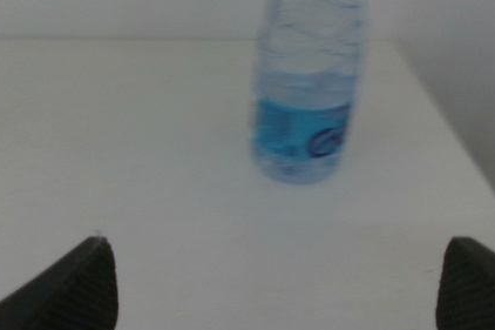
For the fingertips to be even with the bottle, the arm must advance 19.6cm.
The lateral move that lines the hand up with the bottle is 2.8cm right.
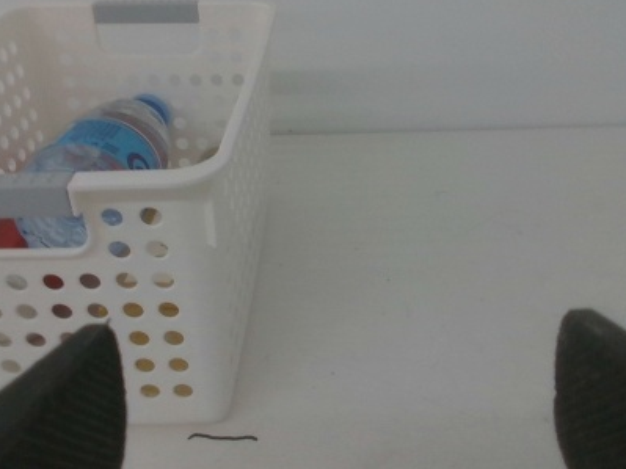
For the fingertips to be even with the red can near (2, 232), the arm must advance 24.1cm.
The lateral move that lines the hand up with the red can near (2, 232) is 16.9cm left.
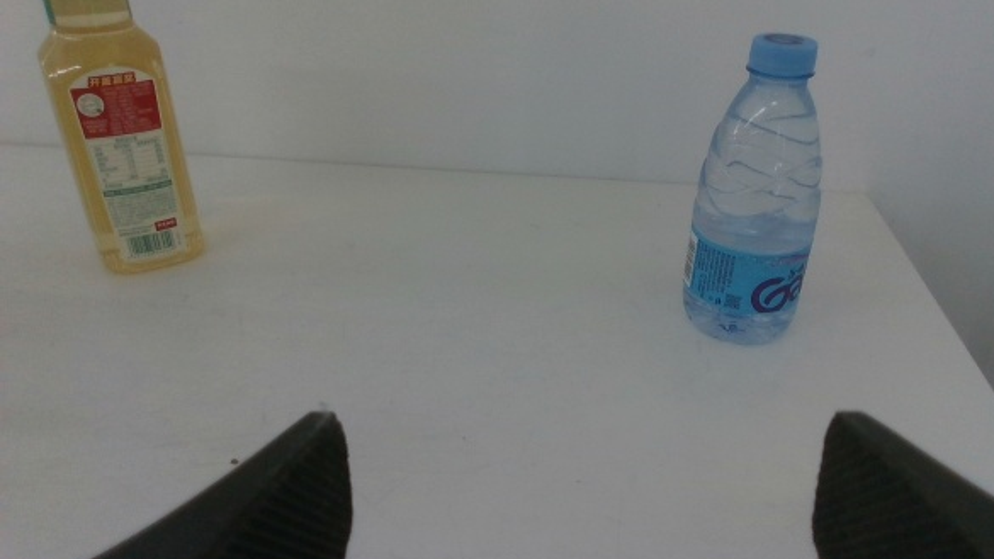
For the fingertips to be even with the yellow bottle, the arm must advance 33.0cm.
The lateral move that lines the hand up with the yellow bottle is 24.7cm left.
